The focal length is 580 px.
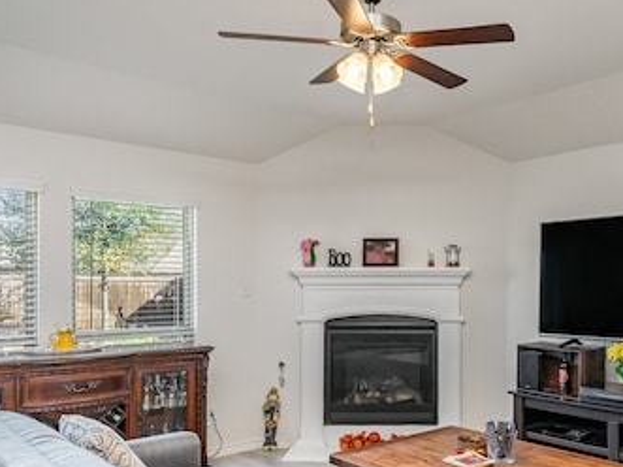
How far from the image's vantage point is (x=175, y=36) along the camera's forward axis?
135 inches

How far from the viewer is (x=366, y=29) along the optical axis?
2.27 metres

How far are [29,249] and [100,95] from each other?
1159mm

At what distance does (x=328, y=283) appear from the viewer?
16.4 feet

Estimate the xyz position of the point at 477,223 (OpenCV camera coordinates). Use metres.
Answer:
(1.49, -0.09, 4.97)

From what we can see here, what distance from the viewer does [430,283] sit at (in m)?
4.87

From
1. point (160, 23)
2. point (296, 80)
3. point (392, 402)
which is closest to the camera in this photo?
point (160, 23)

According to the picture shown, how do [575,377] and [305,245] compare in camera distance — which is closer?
[575,377]

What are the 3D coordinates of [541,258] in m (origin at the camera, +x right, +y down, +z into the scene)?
(1.84, 0.20, 4.35)

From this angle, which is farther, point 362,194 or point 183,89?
point 362,194

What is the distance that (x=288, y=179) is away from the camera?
17.3 ft

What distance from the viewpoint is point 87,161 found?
4.52m

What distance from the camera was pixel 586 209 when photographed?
4369mm

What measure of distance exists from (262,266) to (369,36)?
10.3 feet

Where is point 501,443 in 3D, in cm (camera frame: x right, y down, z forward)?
(92, 102, 262)

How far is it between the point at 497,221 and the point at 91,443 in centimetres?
381

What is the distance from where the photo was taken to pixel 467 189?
5001 millimetres

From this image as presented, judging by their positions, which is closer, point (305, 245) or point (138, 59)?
point (138, 59)

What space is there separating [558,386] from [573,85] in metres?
2.15

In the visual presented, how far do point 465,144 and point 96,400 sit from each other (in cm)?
349

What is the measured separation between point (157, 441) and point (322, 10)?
7.53 feet

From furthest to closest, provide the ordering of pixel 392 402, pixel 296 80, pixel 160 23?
1. pixel 392 402
2. pixel 296 80
3. pixel 160 23

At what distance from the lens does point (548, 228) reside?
427 centimetres
